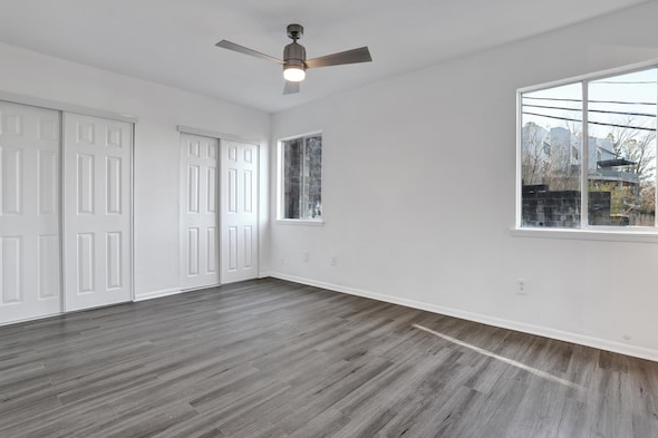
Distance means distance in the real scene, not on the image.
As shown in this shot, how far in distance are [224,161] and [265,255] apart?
5.56 ft

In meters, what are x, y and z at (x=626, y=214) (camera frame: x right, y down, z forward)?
(2.43, -0.04, 2.79)

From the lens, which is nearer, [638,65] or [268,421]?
[268,421]

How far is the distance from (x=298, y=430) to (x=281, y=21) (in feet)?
9.83

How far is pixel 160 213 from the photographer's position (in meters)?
4.39

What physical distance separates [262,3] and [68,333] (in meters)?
3.33

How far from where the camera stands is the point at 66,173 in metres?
3.64

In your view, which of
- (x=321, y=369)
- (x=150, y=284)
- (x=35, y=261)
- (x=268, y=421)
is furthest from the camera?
(x=150, y=284)

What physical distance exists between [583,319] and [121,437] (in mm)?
3439

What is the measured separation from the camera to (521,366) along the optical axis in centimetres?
251

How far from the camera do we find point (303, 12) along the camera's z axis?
272cm

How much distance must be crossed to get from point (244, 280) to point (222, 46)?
12.0 feet

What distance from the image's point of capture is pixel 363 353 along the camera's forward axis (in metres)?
2.70

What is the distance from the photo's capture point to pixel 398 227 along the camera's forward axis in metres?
4.08

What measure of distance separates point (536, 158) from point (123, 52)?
423 cm

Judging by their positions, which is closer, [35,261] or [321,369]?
[321,369]

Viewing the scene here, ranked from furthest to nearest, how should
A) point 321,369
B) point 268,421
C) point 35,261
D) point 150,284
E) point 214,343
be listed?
1. point 150,284
2. point 35,261
3. point 214,343
4. point 321,369
5. point 268,421

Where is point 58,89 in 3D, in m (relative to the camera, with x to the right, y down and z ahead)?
(-2.89, -1.38, 3.58)

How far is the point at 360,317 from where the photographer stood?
11.8 ft

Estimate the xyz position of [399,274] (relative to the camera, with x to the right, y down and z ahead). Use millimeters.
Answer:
(850, 671, 4076)

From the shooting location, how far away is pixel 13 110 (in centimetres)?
333

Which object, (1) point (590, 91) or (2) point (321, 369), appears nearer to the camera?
(2) point (321, 369)

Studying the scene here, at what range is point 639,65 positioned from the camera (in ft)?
8.84
